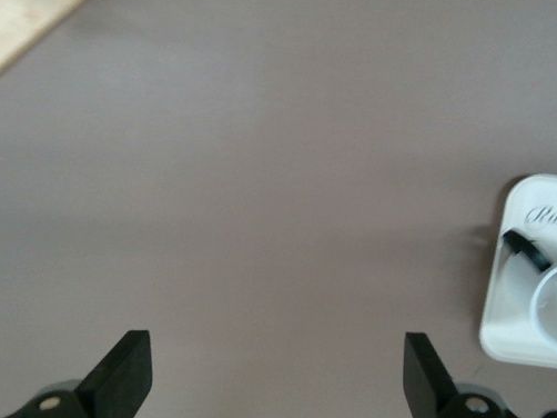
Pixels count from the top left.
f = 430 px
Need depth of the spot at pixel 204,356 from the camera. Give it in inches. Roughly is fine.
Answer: 22 in
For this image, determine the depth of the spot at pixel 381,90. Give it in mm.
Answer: 460 mm
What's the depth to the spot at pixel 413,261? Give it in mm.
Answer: 495 mm
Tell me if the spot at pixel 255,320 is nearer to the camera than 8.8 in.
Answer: no
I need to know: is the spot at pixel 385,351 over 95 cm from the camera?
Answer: no
